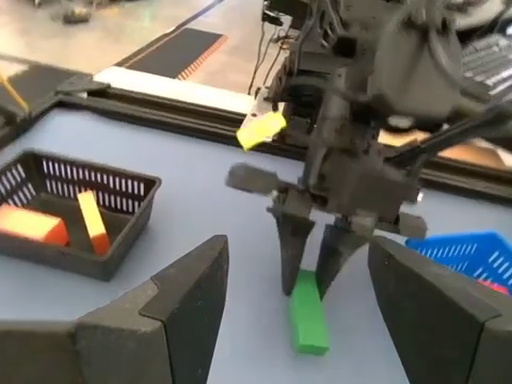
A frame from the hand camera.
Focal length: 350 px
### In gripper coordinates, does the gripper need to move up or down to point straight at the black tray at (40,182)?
down

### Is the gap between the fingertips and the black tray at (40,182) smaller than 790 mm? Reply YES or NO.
YES

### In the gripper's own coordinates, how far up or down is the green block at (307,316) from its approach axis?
down: 134 mm

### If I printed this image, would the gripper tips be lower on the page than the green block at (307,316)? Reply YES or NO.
NO

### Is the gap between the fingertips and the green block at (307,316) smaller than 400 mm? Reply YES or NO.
YES

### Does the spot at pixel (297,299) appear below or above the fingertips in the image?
below

